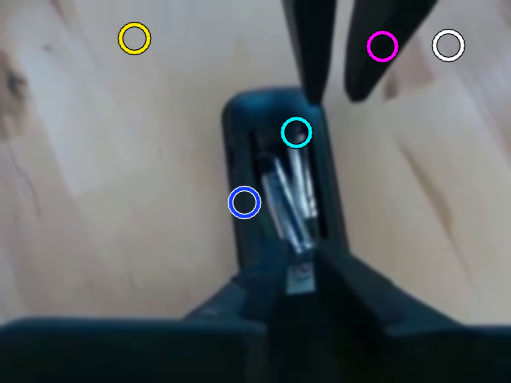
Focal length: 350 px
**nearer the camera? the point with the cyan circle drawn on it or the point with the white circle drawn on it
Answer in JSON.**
{"value": "point with the cyan circle drawn on it"}

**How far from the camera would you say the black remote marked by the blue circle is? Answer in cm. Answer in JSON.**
{"value_cm": 12.1}

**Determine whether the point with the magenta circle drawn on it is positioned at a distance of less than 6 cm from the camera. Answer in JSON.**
{"value": false}

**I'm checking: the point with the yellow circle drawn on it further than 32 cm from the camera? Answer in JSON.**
{"value": false}

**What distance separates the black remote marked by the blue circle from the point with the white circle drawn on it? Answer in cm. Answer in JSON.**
{"value_cm": 12.3}

